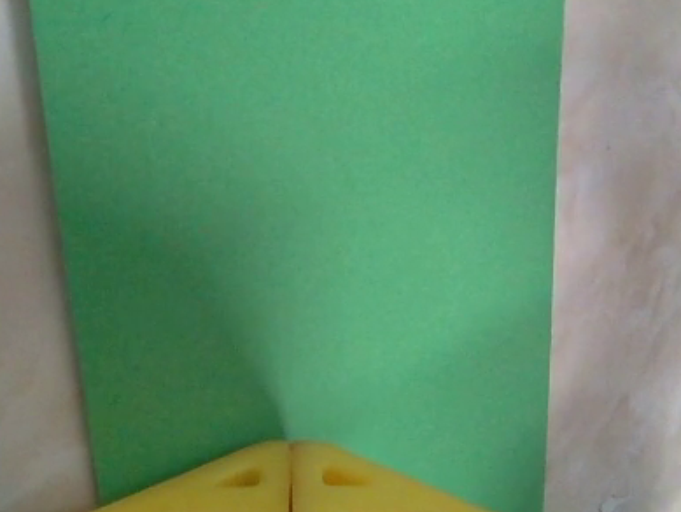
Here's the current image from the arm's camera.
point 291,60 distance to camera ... 8.3 centimetres
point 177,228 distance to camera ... 7.6 centimetres
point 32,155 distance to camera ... 6.4 centimetres
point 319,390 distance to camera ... 9.8 centimetres
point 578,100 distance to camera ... 13.7 centimetres
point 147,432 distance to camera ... 7.8 centimetres
